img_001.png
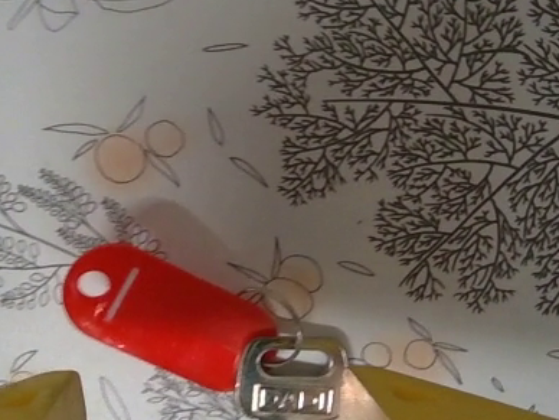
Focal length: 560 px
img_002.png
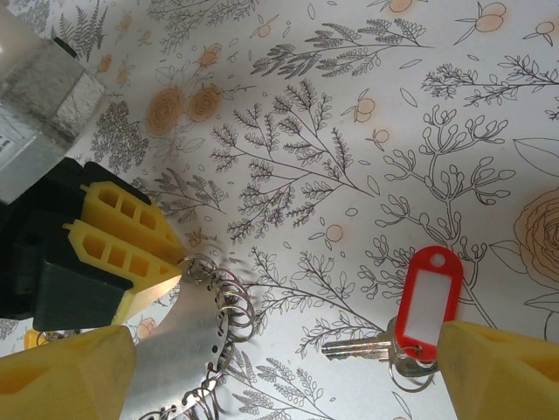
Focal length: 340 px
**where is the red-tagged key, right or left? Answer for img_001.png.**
left

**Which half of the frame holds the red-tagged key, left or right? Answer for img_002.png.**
right

